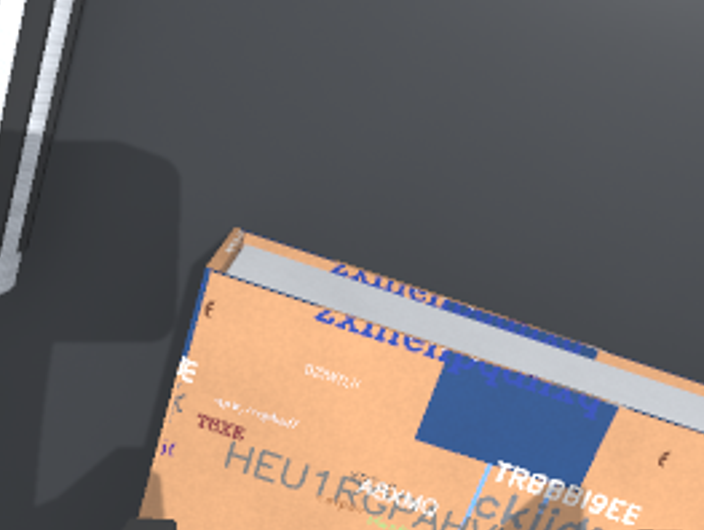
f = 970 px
* **lens-to-surface at 258,9 distance:** 15 cm
* **camera range to the surface at 188,266:** 17 cm
* **sensor-to-surface at 475,368 distance:** 14 cm
* **the surface at 504,469 z-depth:** 15 cm
